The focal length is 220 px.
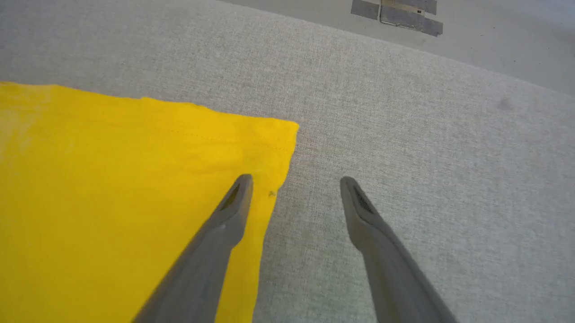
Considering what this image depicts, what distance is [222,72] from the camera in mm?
146

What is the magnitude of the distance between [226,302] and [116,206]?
7.7cm

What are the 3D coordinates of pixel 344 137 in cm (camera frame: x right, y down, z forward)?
(3.6, -1.5, 14.0)

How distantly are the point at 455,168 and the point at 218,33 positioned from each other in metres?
0.186

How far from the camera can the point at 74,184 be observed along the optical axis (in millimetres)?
116

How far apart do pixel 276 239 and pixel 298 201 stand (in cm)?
2.4

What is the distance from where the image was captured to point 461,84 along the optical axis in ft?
0.537

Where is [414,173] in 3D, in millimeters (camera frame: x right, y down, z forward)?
(79, 8, 138)

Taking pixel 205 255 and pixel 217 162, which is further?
pixel 217 162

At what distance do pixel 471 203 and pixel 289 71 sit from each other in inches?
5.67

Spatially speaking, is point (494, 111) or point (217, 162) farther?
point (494, 111)

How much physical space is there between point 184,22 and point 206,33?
0.021 meters

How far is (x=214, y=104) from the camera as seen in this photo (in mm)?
137

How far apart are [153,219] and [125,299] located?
39 millimetres

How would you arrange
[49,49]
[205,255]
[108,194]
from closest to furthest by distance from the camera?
[205,255]
[108,194]
[49,49]

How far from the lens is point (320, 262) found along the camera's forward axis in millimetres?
120

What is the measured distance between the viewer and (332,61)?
158mm

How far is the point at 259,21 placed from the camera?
0.164 meters

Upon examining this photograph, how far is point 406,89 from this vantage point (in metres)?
0.156

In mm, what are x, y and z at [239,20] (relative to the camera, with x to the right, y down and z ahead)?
(-36, -105, 163)

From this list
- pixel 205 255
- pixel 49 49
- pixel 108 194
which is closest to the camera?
pixel 205 255

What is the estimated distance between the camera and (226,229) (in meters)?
0.075

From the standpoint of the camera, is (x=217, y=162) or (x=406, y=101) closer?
(x=217, y=162)
